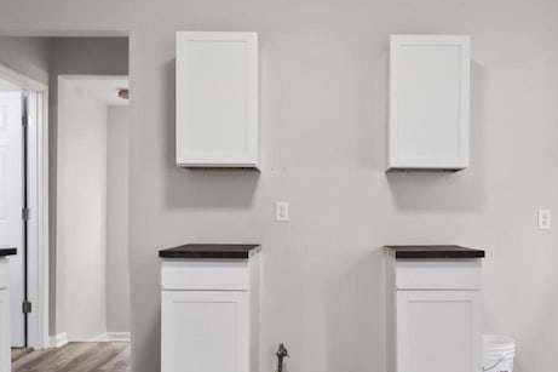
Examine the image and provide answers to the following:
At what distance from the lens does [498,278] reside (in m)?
3.40

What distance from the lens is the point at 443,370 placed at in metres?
2.85

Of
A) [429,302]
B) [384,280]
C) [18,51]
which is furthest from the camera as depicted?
[18,51]

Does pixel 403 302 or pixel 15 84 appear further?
pixel 15 84

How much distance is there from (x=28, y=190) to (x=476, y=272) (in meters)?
3.34

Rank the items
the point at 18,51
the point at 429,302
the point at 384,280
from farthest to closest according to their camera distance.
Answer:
1. the point at 18,51
2. the point at 384,280
3. the point at 429,302

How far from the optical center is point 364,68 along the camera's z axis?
3.45 m

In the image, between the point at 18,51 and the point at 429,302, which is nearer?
the point at 429,302

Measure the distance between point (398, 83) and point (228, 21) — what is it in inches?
42.7

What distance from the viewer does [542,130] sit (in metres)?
3.40

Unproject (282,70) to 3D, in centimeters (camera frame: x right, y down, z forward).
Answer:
(2, -68, 348)

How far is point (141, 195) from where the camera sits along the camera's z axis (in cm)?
352

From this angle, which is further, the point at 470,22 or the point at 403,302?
the point at 470,22

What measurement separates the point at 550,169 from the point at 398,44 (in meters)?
1.18

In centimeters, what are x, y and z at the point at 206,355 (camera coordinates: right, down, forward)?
(-35, 82, 287)

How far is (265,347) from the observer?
11.3ft

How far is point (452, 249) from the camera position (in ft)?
9.79

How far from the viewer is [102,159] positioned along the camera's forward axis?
5.63 meters

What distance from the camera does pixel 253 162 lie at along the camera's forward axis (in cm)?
319

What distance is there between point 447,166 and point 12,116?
10.7ft

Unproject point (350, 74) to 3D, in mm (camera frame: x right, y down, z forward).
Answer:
(422, -657, 3459)

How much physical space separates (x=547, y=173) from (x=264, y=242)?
172cm

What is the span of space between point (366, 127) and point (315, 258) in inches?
32.4
